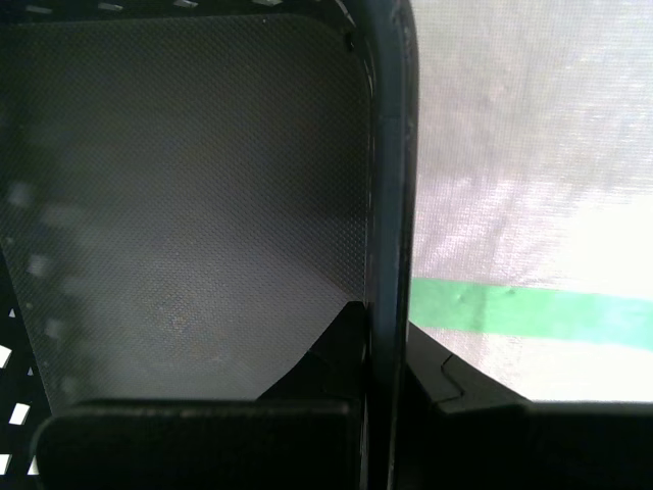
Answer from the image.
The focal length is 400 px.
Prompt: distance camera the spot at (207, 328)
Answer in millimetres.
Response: 152 mm.

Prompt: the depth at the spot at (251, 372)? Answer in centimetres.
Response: 16 cm.

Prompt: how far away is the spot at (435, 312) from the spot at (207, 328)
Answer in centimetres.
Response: 9 cm.

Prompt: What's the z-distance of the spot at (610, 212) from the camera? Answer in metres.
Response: 0.13 m.

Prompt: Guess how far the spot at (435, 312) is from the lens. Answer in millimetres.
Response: 145 mm.

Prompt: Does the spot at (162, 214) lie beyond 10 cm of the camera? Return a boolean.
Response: True

